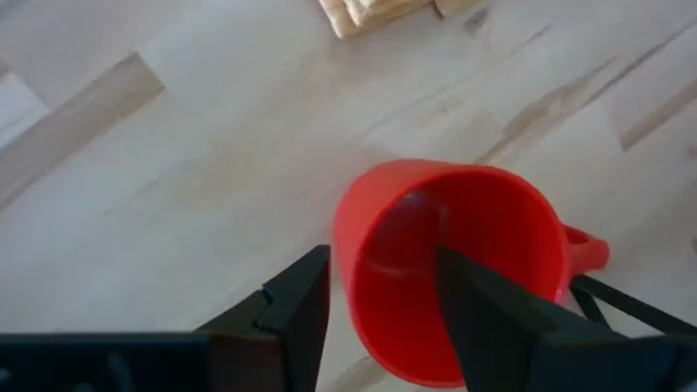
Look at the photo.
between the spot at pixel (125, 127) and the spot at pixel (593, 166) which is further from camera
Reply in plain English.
The spot at pixel (593, 166), by depth.
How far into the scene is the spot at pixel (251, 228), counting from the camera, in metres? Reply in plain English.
About 0.212 metres from the camera.
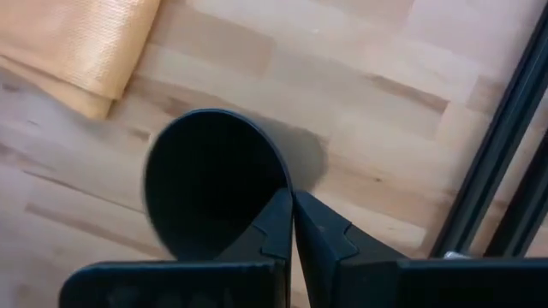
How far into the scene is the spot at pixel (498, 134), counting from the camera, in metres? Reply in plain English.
About 0.268 metres from the camera.
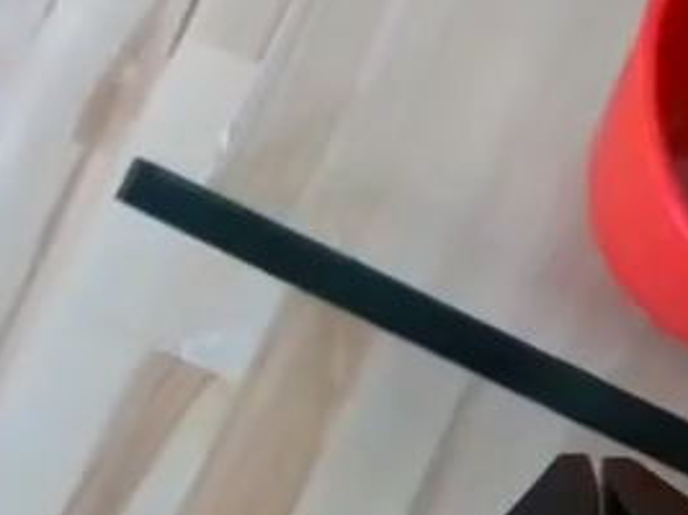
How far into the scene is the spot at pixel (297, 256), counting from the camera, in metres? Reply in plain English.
About 0.189 metres from the camera.
